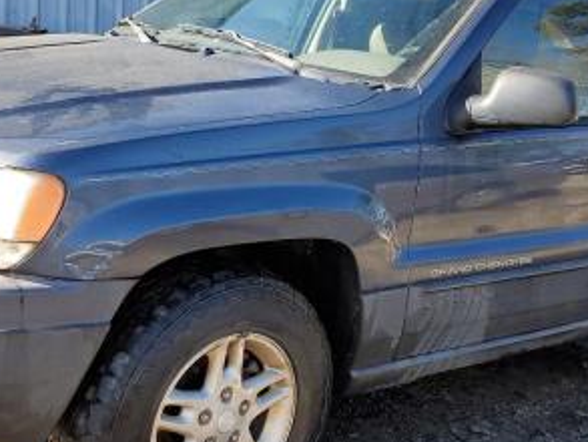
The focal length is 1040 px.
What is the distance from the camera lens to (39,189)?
2.46m

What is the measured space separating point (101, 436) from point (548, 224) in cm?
183

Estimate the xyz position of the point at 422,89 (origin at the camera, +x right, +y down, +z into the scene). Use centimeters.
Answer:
(40, -41, 324)

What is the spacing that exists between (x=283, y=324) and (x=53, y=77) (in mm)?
1025

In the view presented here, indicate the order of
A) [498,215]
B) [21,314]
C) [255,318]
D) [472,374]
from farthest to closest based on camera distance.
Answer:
[472,374] → [498,215] → [255,318] → [21,314]

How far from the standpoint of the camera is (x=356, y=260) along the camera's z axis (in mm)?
3097

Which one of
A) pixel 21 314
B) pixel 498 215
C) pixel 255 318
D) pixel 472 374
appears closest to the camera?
pixel 21 314

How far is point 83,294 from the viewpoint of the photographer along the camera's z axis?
250 centimetres

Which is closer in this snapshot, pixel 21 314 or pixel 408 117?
pixel 21 314

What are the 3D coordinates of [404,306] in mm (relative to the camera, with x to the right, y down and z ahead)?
(347, 268, 3271)

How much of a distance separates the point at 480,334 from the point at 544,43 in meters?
1.06

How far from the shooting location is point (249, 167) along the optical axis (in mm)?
2795

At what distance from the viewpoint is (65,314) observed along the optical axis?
8.14 feet

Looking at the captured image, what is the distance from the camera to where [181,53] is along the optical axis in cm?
361

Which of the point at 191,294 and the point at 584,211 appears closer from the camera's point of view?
the point at 191,294

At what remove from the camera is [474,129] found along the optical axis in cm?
333

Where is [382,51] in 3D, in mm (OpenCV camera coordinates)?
(290, -557, 3436)

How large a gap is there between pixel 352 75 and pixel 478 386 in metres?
1.89

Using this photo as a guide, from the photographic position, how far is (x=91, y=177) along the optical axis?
2515 millimetres

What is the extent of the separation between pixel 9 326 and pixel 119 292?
291mm

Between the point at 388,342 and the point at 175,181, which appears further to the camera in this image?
the point at 388,342

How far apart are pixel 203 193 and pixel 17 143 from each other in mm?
483

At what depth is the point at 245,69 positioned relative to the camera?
336 cm
